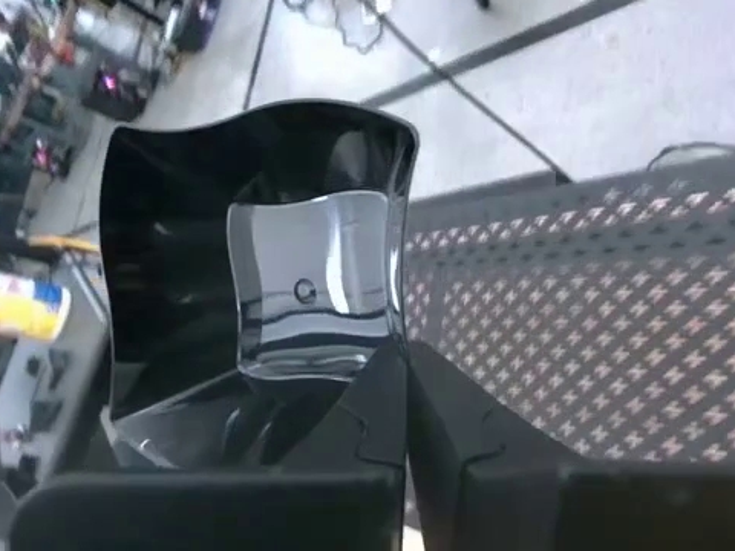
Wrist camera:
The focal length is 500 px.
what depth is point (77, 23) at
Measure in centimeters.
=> It's 428 centimetres away.
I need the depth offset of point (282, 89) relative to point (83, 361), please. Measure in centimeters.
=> Around 191 centimetres, I think.
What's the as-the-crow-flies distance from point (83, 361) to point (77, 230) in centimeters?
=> Around 490 centimetres, point to point.
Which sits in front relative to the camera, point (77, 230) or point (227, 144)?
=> Going with point (227, 144).
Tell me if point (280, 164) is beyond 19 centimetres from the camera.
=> Nope.
